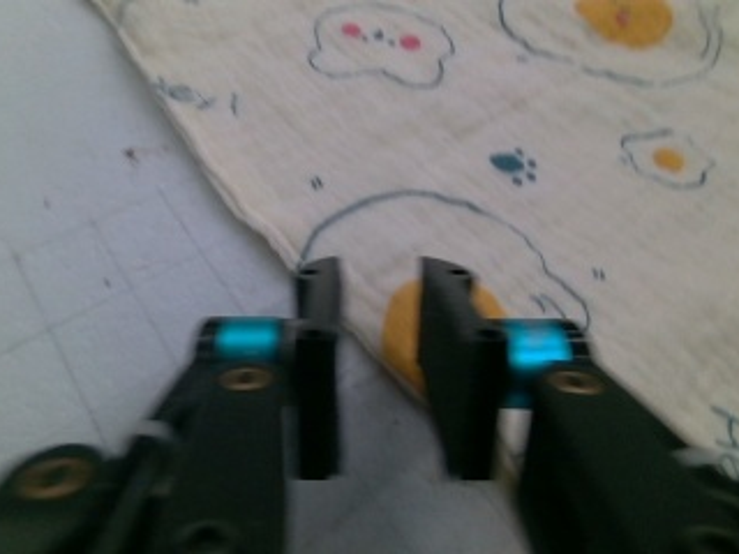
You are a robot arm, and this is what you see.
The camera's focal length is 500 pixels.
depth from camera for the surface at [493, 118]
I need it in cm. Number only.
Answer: 17.6
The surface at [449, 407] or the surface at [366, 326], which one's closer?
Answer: surface at [449, 407]
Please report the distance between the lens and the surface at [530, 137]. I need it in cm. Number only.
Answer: 17.4
